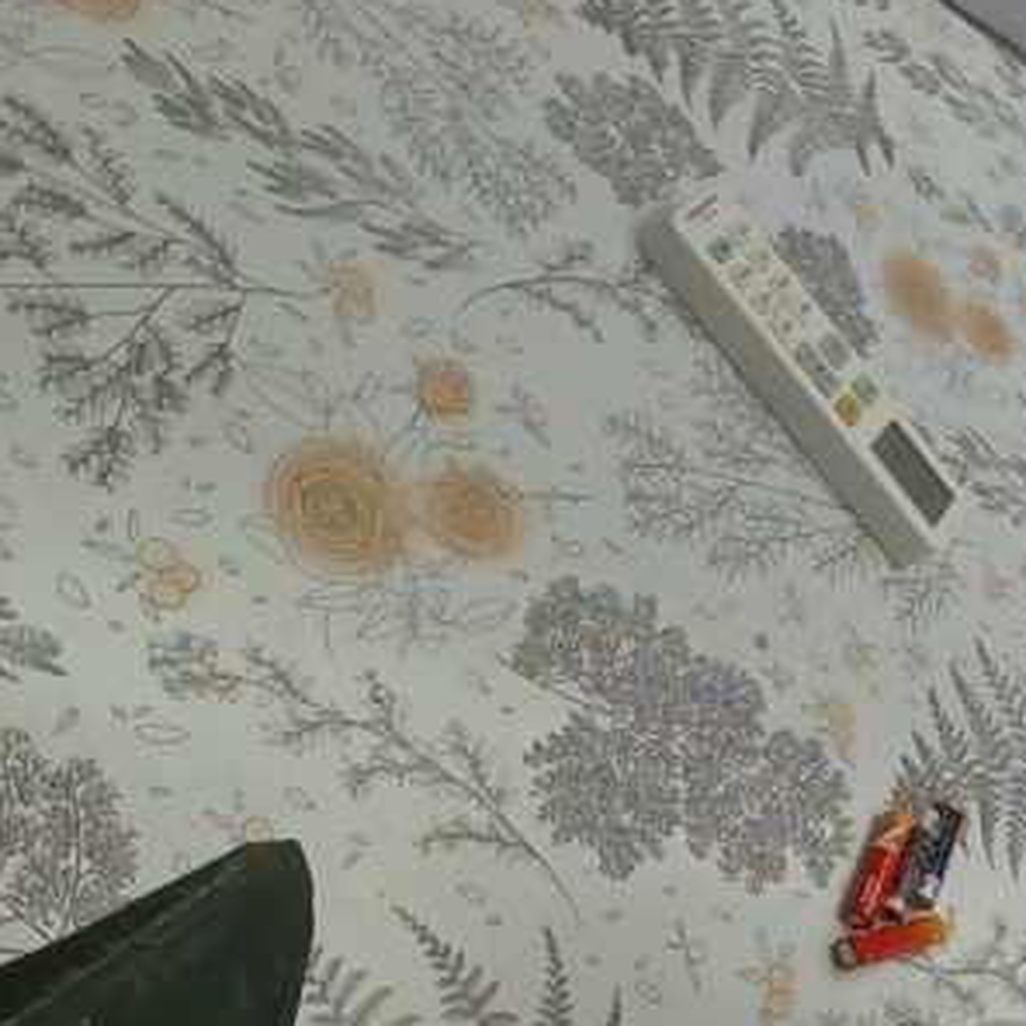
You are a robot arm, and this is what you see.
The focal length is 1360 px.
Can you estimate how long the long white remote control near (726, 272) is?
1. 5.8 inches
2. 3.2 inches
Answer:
1. 5.8 inches
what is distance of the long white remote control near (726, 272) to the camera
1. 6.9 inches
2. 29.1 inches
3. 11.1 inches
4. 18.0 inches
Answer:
4. 18.0 inches
